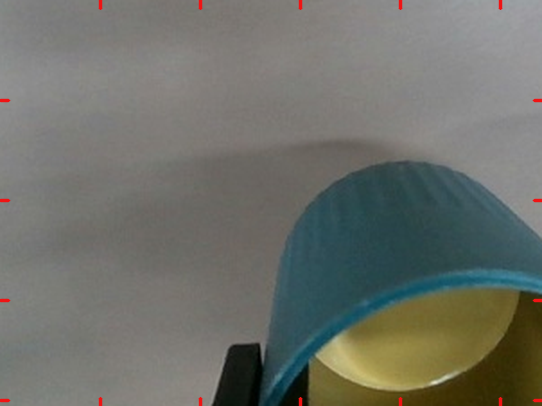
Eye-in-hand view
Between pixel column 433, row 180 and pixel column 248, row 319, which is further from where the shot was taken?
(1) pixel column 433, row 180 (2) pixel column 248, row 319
2
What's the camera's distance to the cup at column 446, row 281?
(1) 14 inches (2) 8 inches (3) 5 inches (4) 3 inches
3
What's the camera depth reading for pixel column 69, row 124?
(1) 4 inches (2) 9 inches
2
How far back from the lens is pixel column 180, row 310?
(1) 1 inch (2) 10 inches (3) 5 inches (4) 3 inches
2
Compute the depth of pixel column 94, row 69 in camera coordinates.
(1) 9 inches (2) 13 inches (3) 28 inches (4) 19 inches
1
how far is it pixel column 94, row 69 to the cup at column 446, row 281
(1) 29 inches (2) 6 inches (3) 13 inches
2
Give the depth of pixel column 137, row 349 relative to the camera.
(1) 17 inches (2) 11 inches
2
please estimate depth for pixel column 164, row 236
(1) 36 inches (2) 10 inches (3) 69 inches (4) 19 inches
2
